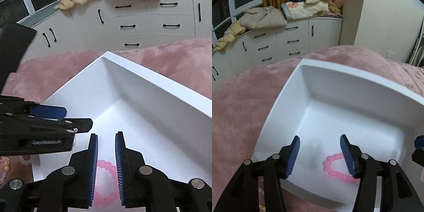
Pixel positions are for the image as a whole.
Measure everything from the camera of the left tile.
I need to know: is pixel [161, 11] over 40 centimeters from the camera?
Yes.
I need to know: is pixel [208, 40] over 60 centimeters from the camera?
No.
I need to know: is pixel [191, 187] over 10 centimeters from the camera?
No.
I need to know: is pixel [209, 149] over 20 centimeters from the camera?
No.
I need to know: is pixel [94, 146] over 8 centimeters from the camera?
Yes.
I need to know: is pixel [13, 50] over 5.2 centimeters from the camera?
Yes.
I need the actual distance from pixel [128, 63] to pixel [208, 40], not the on-screen one. Give it in cm. Leave out the unit.
22.9
